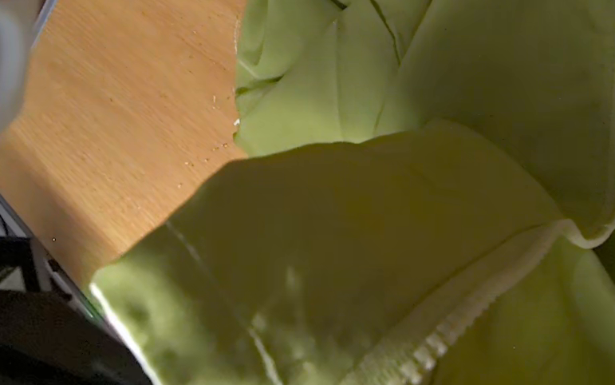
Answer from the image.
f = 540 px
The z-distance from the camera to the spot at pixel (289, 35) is 39 centimetres.
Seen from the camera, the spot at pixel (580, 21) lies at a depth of 32 centimetres.
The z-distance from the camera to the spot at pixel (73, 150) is 55 centimetres.
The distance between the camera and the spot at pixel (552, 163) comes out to 32 centimetres.
